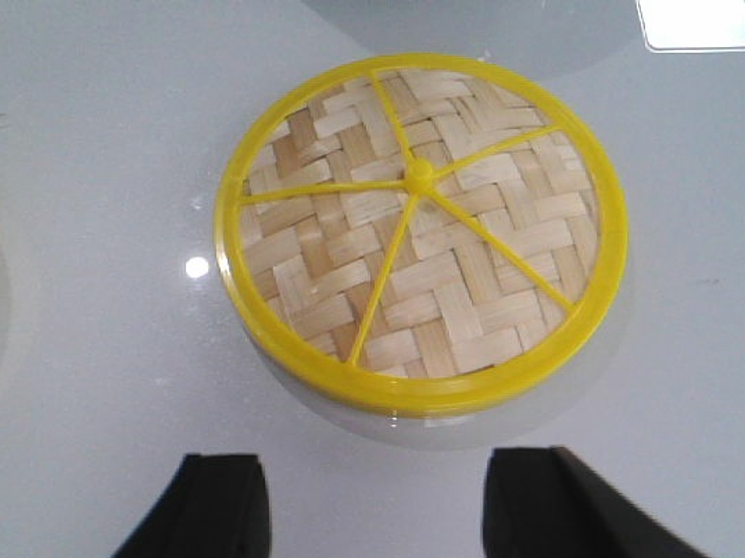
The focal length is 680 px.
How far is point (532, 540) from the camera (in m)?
0.090
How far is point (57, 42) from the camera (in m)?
0.452
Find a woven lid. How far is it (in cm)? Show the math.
Pixel: (421, 218)
Opposite edges: (249, 325), (594, 139)
Span in the image = sqrt((594 - 249)**2 + (325 - 139)**2) = 392 px
True span ~ 21.7 cm
Depth = focal length * true span / span in the image = 680 * 21.7 / 392 = 37.6 cm
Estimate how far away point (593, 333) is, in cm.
35.7
